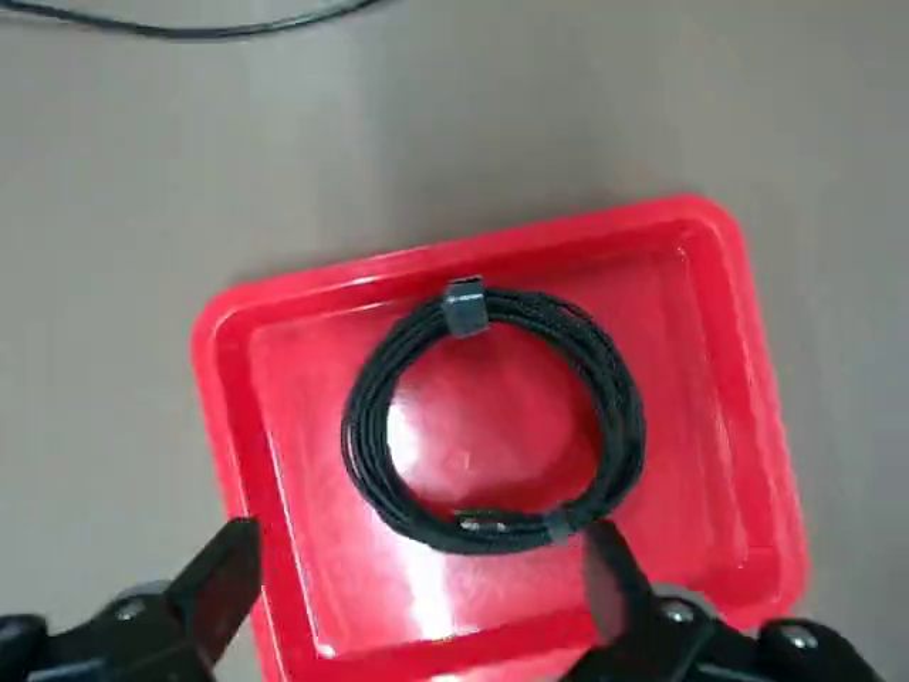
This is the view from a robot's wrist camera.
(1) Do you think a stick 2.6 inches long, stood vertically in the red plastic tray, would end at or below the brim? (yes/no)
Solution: No.
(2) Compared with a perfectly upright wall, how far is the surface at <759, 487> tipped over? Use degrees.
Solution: Around 22 degrees.
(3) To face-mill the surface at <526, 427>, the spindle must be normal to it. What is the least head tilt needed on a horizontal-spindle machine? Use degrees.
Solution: Around 89 degrees.
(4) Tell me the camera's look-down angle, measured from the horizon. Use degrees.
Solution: Around 89 degrees.
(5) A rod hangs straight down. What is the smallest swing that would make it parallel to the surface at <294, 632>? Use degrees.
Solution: Around 22 degrees.
